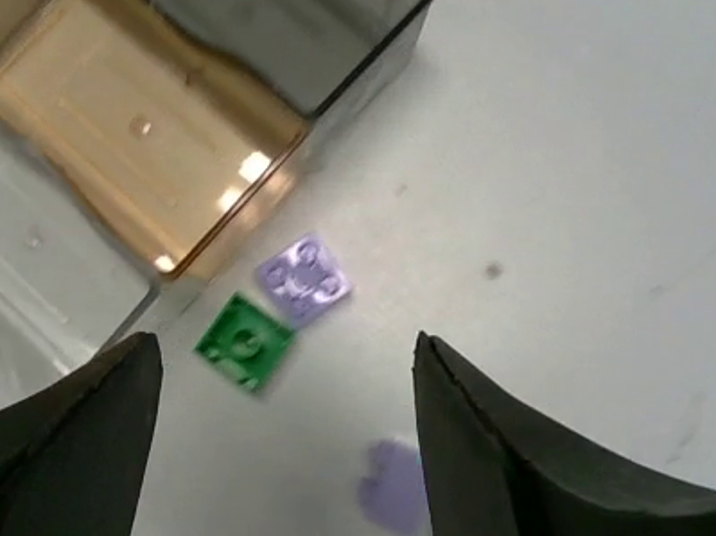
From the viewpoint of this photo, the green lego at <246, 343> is 307 millimeters away.
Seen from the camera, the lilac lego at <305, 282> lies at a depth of 304 millimeters.
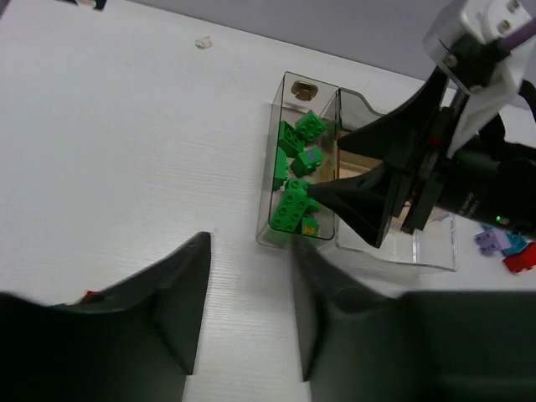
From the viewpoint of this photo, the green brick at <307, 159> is 435 millimeters away.
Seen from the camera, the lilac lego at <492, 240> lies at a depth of 475 millimeters.
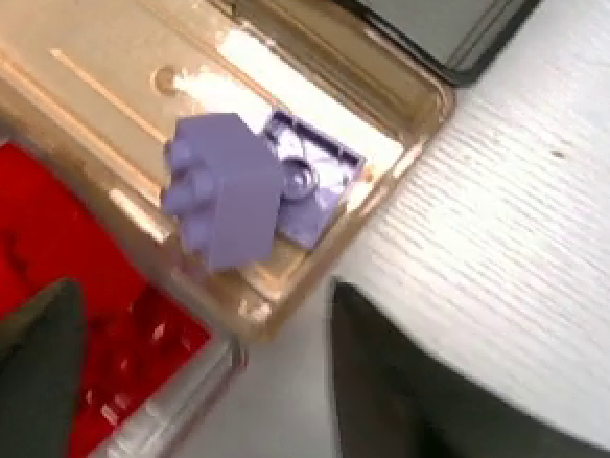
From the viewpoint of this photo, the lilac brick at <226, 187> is 218 millimeters away.
